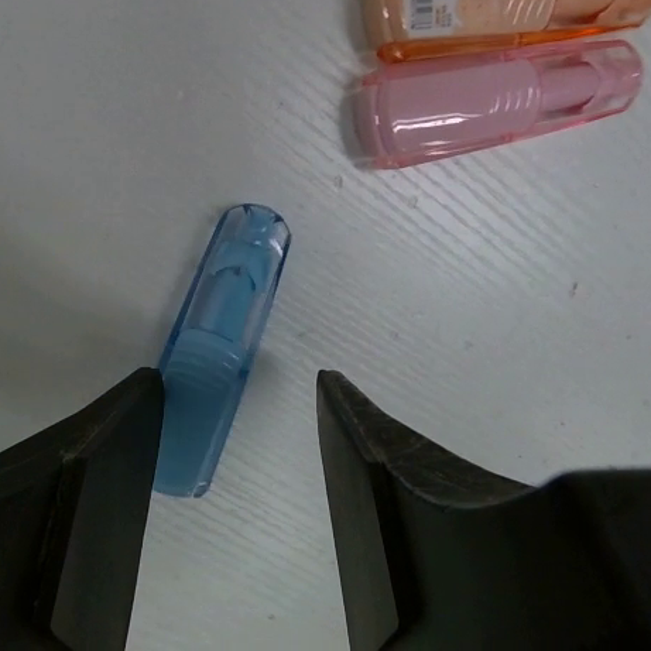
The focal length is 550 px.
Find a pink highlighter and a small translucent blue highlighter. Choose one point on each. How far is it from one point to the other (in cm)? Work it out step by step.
Pink highlighter: at (496, 100), depth ≈ 15.2 cm
Small translucent blue highlighter: at (221, 346), depth ≈ 14.5 cm
Difference across the image ≈ 10.1 cm
Depth difference = 15.2 - 14.5 = 0.7 cm
Straight-line distance = sqrt(difference across the image^2 + depth difference^2) = sqrt(10.1^2 + 0.7^2) = 10.1 cm
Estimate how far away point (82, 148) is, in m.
0.15
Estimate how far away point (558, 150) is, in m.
0.17
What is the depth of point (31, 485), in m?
0.07
